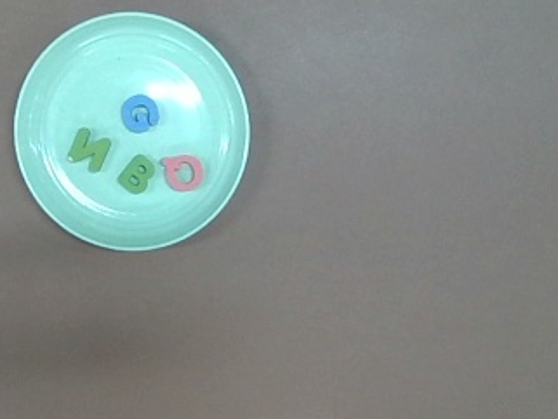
Please tell me the depth of pixel (x=298, y=124) as seen from the camera. [cm] No need to be exact. 60
Tell me the distance from the camera to pixel (x=131, y=275). [cm] No need to be exact. 60
Is the mint plate at (x=73, y=89) at less than 100 centimeters from the camera? Answer yes or no. yes
Say the depth of pixel (x=492, y=124). [cm] No need to be exact. 62
Say the depth of pixel (x=303, y=226). [cm] No need to be exact. 61
Camera distance of pixel (x=167, y=2) (cm)? No need to be exact. 57
What's the camera's distance to pixel (x=179, y=86) (cm)? No need to be exact. 58
Is pixel (x=266, y=233) less than 80 centimeters from the camera? Answer yes or no. yes
